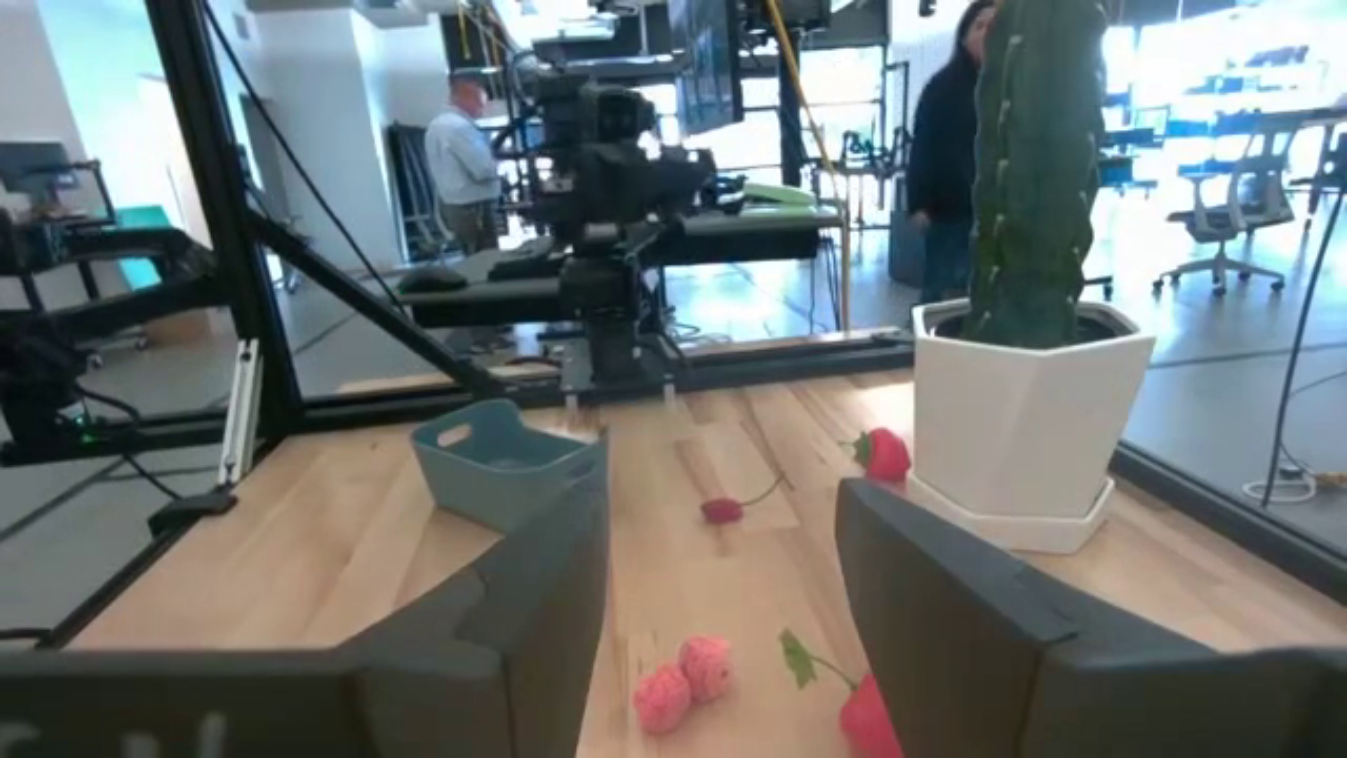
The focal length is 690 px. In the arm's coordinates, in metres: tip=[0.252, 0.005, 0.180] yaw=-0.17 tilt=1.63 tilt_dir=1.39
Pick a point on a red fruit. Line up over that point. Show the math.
Red fruit: pixel (863, 716)
Where the gripper would land: below the picture
Offset right in the picture ~ 0.057 m
Offset up in the picture ~ 0.135 m
Picture right, in the arm's axes = (cos(yaw), sin(yaw)) = (cos(-0.17), sin(-0.17)) = (0.986, -0.169)
Picture up, in the arm's axes = (-sin(yaw), cos(yaw)) = (0.169, 0.986)
Move = offset right * picture right + offset up * picture up = 0.057 * (0.986, -0.169) + 0.135 * (0.169, 0.986) = (0.079, 0.123) m
Goal = tip + move = (0.252, 0.005) + (0.079, 0.123) = (0.331, 0.128) m
Distance to move = sqrt(0.079**2 + 0.123**2) = 0.146 m
Lined up already (within 0.02 m)? 0.146 >= 0.02, so no
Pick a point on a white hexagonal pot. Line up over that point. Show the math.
White hexagonal pot: pixel (1021, 409)
Where the gripper would land: below the picture
Offset right in the picture ~ 0.186 m
Offset up in the picture ~ 0.272 m
Picture right, in the arm's axes = (cos(yaw), sin(yaw)) = (cos(-0.17), sin(-0.17)) = (0.986, -0.169)
Picture up, in the arm's axes = (-sin(yaw), cos(yaw)) = (0.169, 0.986)
Move = offset right * picture right + offset up * picture up = 0.186 * (0.986, -0.169) + 0.272 * (0.169, 0.986) = (0.229, 0.237) m
Goal = tip + move = (0.252, 0.005) + (0.229, 0.237) = (0.481, 0.242) m
Distance to move = sqrt(0.229**2 + 0.237**2) = 0.330 m
Lined up already (within 0.02 m)? 0.330 >= 0.02, so no
